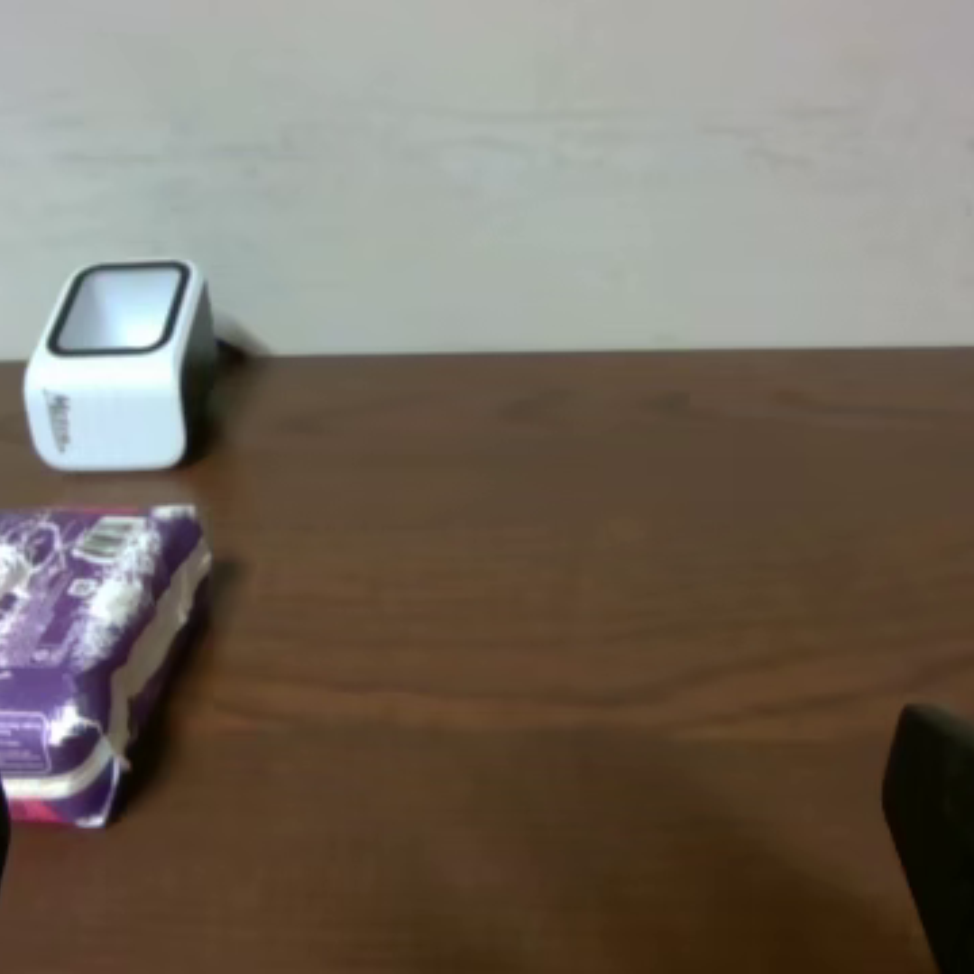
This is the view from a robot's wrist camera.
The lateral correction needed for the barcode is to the left.
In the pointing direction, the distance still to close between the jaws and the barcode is 0.224 meters.
